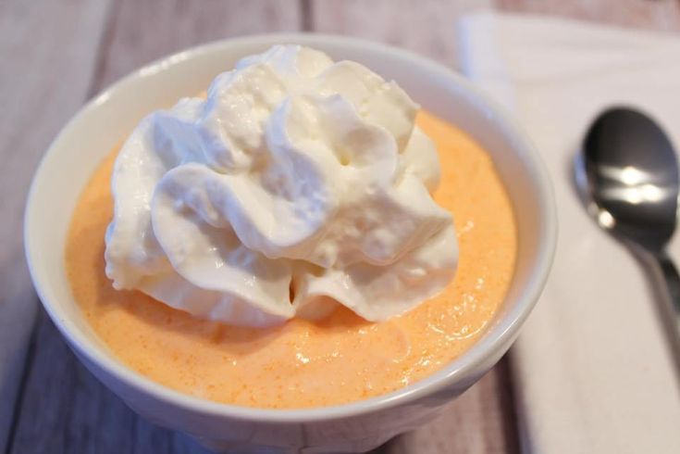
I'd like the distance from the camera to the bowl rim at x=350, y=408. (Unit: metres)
Approximately 0.203 m.

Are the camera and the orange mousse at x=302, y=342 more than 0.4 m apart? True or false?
False.

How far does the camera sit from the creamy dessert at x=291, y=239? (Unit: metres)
Approximately 0.220 m.

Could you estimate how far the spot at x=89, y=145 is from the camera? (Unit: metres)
Approximately 0.269 m.

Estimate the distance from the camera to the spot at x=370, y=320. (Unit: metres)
Approximately 0.229 m.

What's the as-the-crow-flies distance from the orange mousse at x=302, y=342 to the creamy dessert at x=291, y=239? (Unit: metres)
Approximately 0.023 m.

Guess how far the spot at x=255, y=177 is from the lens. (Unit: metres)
Approximately 0.233 m.

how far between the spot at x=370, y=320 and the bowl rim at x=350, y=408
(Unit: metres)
Approximately 0.031 m.

